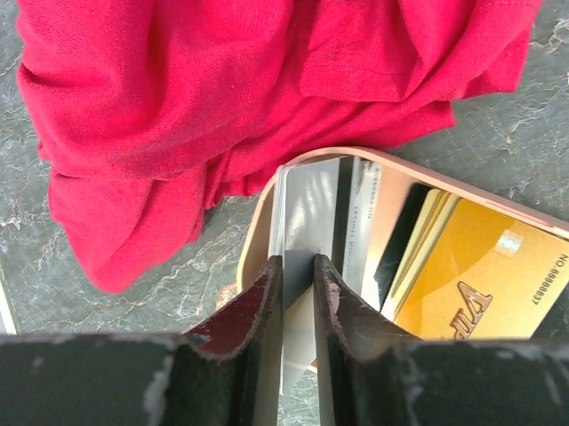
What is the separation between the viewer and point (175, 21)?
122 millimetres

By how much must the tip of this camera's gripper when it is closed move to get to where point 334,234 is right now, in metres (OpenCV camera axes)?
(0.015, -0.010, 0.008)

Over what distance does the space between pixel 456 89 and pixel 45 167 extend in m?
0.25

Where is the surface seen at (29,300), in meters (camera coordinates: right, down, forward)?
(-0.186, 0.064, 0.289)

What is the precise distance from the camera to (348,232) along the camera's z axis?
165 millimetres

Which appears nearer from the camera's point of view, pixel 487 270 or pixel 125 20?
pixel 125 20

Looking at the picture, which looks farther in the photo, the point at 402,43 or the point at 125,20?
the point at 402,43

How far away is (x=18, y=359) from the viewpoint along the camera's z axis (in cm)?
3.3

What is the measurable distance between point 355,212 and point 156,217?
0.303ft

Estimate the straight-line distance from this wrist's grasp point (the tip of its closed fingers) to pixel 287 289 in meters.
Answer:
0.01

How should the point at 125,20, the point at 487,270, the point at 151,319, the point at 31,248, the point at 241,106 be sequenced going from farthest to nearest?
the point at 31,248, the point at 151,319, the point at 487,270, the point at 241,106, the point at 125,20

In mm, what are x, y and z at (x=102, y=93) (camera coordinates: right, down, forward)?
(-53, -35, 114)

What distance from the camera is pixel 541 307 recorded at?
162 mm

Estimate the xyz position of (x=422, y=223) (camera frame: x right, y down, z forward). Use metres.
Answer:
(0.066, 0.005, 0.181)

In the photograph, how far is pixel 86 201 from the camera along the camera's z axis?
0.17 m

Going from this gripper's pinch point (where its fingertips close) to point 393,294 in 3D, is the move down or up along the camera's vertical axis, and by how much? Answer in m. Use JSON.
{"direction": "down", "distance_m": 0.022}

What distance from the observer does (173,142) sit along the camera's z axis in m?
0.13

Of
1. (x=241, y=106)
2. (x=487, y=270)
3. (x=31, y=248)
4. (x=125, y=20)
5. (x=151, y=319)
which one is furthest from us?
(x=31, y=248)

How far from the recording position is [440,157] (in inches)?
7.03

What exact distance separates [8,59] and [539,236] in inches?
12.43

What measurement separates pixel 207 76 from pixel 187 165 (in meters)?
0.04

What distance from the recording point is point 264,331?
0.256 ft

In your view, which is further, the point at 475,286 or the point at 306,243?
the point at 475,286

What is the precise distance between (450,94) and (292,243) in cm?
8.4

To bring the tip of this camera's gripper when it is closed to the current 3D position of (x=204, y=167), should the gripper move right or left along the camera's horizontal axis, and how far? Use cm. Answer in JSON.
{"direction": "left", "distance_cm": 4.1}

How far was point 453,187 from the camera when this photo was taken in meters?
0.15

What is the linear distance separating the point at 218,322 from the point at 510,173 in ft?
0.50
